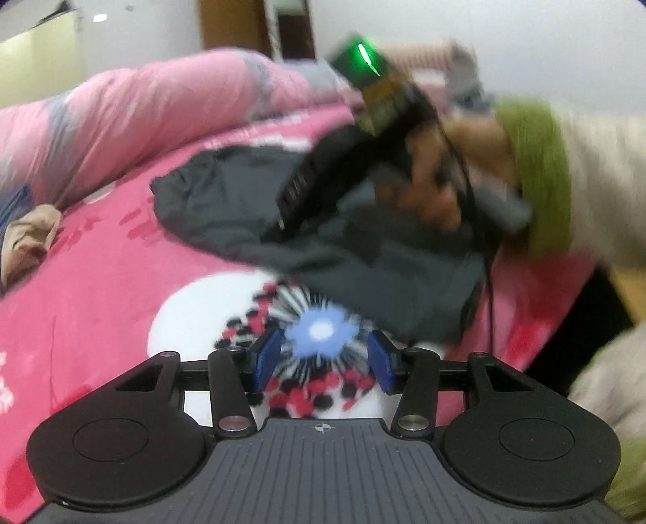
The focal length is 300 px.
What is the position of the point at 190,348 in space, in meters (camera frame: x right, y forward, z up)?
(-0.086, 0.174, -0.055)

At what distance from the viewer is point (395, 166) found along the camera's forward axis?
21.3cm

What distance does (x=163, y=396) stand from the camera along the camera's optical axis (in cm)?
6.4

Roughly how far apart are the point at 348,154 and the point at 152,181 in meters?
0.41

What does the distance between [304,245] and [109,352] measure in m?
0.18

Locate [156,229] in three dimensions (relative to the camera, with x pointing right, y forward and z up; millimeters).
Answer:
(-221, 352, 45)

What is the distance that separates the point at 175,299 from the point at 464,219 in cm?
23.4

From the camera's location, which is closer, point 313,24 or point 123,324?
point 123,324

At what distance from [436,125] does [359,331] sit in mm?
149

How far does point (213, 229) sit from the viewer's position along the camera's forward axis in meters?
0.28

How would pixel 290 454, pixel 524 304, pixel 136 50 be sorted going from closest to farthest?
pixel 290 454 < pixel 524 304 < pixel 136 50

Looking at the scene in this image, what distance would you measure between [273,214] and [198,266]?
0.09 m

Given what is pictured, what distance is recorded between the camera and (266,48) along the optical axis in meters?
2.27

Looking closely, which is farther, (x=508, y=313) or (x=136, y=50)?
(x=136, y=50)

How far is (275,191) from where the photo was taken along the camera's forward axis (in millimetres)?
357

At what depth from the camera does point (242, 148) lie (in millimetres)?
482

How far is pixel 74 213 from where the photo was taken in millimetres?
495

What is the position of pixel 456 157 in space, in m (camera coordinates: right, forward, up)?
(0.093, 0.188, 0.075)

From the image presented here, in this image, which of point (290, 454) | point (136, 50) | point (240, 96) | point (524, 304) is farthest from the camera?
point (136, 50)

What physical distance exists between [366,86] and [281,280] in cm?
15.4

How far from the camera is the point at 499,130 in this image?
0.18 m

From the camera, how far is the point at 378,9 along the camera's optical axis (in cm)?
128.3

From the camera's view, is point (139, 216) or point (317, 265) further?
point (139, 216)
